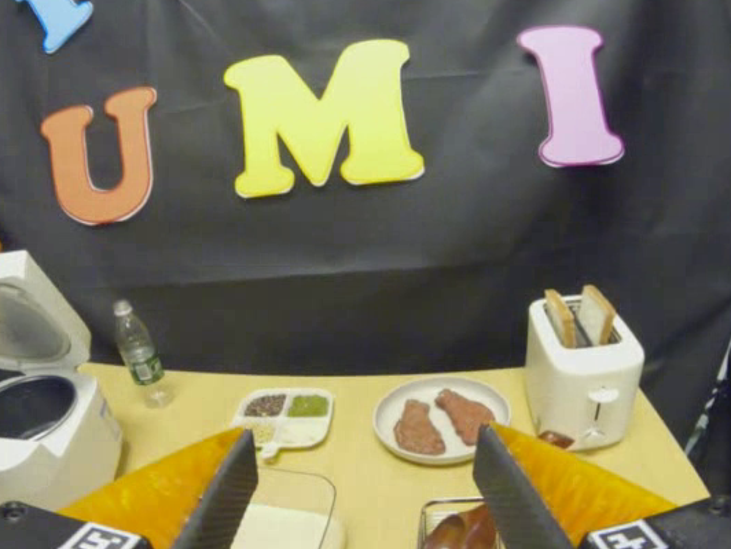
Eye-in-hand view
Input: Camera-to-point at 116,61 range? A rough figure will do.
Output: 70 centimeters.
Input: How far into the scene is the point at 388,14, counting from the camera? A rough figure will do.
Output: 68 centimeters.
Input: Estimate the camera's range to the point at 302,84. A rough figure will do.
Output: 73 centimeters.
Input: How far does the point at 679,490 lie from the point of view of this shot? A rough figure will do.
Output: 35 centimeters.
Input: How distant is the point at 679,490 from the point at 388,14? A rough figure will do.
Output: 94 centimeters.
